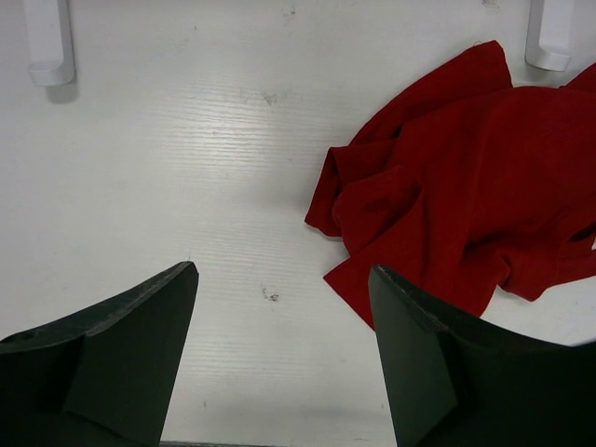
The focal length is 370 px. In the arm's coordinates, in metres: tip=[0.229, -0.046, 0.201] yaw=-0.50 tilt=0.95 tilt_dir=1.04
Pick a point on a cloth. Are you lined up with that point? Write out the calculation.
Cloth: pixel (462, 190)
Going straight down, the gripper lands at: (279, 261)
Gap right in the picture ≈ 0.150 m
Gap up in the picture ≈ 0.061 m
Picture right, in the arm's axes = (cos(yaw), sin(yaw)) = (cos(-0.50), sin(-0.50)) = (0.878, -0.479)
Picture up, in the arm's axes = (-sin(yaw), cos(yaw)) = (0.479, 0.878)
Move = gap right * picture right + gap up * picture up = 0.150 * (0.878, -0.479) + 0.061 * (0.479, 0.878) = (0.161, -0.018) m
Goal = tip + move = (0.229, -0.046) + (0.161, -0.018) = (0.390, -0.064) m
Length of the move = sqrt(0.161^2 + (-0.018)^2) = 0.162 m
Lined up (within 0.02 m)? 0.162 >= 0.02, so no
